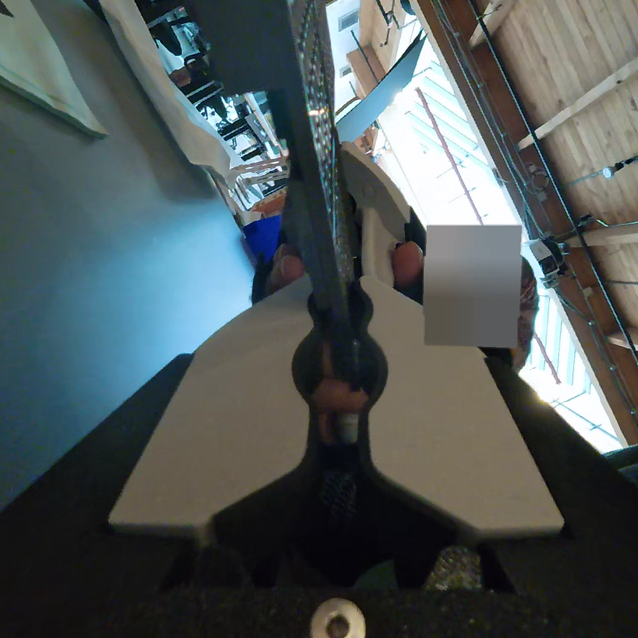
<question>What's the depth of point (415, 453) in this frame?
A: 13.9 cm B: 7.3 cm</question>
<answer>B</answer>
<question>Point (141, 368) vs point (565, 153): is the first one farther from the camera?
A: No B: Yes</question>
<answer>A</answer>
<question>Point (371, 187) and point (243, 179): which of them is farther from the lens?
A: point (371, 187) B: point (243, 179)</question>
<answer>B</answer>
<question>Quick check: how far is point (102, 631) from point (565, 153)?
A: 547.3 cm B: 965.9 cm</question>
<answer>A</answer>
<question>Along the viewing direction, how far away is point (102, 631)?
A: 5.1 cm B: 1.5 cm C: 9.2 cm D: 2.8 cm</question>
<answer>A</answer>
